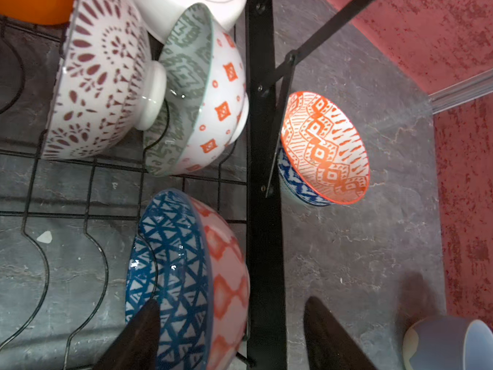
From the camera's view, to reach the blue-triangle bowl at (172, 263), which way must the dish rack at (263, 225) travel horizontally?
left

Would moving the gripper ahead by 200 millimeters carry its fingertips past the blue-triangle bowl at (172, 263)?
yes

